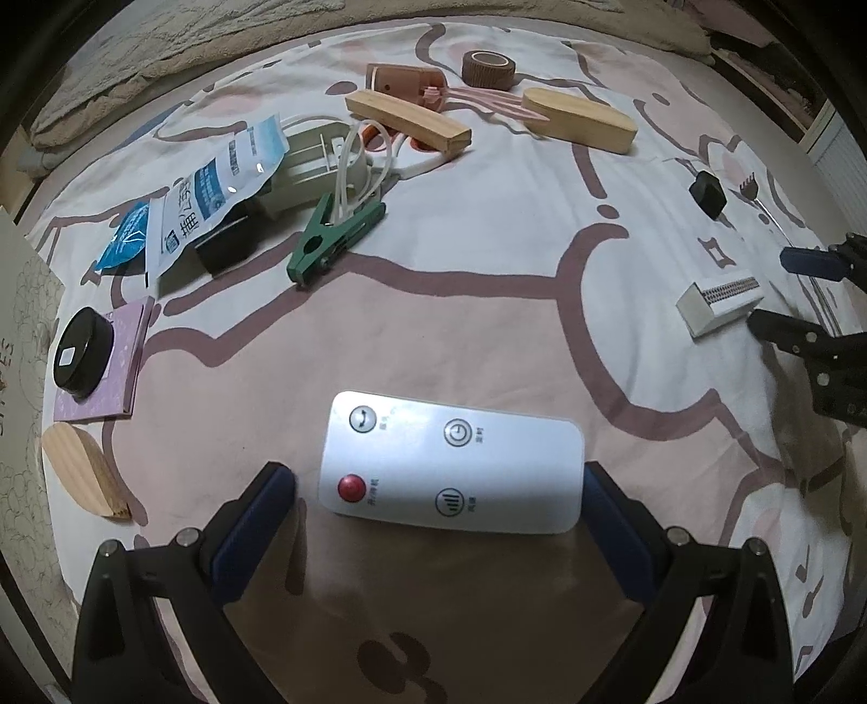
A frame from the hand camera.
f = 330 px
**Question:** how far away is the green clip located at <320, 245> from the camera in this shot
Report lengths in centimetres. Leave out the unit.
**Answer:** 12.1

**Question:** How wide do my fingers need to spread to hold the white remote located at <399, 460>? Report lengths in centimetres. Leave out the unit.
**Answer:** 3.8

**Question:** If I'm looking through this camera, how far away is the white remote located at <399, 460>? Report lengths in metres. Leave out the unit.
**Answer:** 0.096

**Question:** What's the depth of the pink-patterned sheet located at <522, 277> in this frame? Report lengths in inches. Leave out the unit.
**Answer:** 5.0

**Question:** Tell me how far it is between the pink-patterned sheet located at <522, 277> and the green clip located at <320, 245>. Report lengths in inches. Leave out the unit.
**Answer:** 3.2

